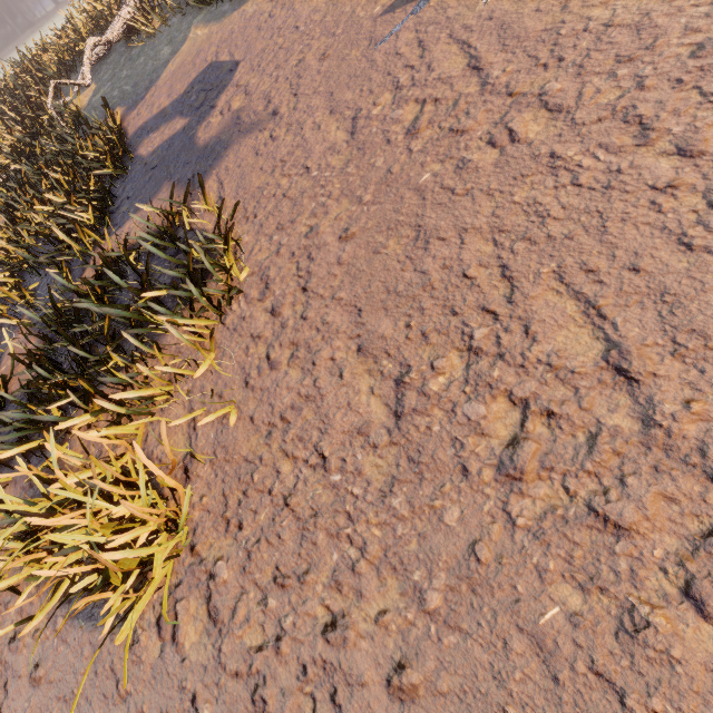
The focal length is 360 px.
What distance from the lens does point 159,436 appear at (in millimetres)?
5156

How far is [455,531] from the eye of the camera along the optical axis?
317 cm

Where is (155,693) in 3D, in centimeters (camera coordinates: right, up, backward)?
(-216, -363, -384)

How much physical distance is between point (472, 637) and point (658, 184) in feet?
15.0

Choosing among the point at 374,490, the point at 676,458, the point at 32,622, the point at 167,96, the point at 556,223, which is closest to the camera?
the point at 676,458

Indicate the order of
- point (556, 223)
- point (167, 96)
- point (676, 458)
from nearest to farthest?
1. point (676, 458)
2. point (556, 223)
3. point (167, 96)

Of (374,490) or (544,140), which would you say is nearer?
(374,490)

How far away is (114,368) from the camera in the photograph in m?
6.34

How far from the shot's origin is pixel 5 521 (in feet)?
16.0

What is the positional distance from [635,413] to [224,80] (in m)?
11.4

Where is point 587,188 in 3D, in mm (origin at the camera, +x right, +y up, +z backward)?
(2532, 1836, -3904)

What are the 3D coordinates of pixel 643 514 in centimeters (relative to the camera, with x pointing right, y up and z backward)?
(218, -120, -271)

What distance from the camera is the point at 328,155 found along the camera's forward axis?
6.18 metres

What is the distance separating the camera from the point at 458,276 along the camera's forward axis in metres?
4.16

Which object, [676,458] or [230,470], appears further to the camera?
[230,470]

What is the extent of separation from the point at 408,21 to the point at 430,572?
346 inches

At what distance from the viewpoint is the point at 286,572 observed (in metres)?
3.64

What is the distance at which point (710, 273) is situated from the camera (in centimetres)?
313

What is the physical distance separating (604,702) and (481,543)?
3.79ft

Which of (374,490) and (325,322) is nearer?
(374,490)

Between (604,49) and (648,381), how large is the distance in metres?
4.38

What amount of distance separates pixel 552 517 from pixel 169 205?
8.29m

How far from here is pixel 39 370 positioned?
616cm
